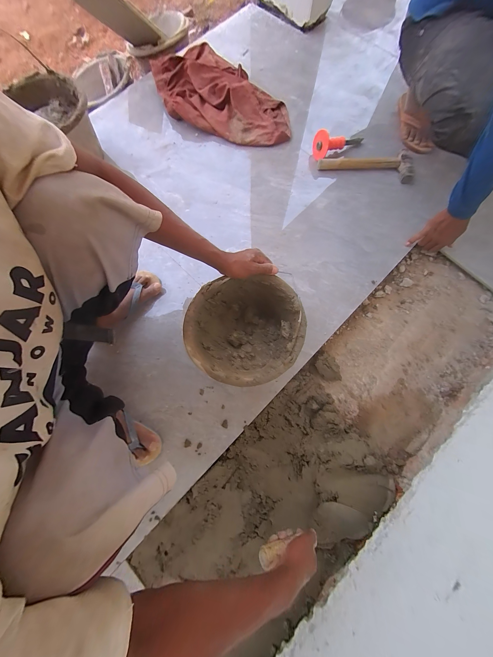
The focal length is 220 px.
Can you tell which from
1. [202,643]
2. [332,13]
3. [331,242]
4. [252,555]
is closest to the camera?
[202,643]

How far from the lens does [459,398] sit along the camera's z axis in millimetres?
612

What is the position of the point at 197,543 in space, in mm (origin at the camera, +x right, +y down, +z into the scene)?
(-121, 529, 531)

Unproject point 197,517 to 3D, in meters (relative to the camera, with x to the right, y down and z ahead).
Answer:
(-0.122, 0.473, 0.539)

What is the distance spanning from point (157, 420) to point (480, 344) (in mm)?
969

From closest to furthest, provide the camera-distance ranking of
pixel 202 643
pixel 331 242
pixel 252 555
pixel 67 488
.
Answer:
pixel 67 488 → pixel 202 643 → pixel 252 555 → pixel 331 242

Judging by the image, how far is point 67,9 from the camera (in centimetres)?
144.7

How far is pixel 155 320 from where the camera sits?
64.4 centimetres

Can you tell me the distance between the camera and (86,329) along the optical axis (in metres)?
0.307

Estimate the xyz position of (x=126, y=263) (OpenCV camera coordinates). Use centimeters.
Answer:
(-17.8, -9.6, 32.2)

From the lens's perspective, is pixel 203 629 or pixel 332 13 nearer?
pixel 203 629

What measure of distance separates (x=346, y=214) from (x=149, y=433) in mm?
881

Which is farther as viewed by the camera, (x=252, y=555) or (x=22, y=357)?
(x=252, y=555)

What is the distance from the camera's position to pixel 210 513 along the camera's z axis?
54.3 centimetres

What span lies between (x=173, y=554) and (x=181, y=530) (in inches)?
1.96

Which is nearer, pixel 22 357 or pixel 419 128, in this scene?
pixel 22 357

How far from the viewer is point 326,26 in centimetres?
90.6

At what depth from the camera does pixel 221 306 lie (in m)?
0.536

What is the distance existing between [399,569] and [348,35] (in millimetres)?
1825

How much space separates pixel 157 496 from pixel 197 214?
29.48 inches

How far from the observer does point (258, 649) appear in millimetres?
493

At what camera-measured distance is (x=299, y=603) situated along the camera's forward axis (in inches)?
19.73

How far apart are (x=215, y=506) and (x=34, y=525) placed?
48.2cm
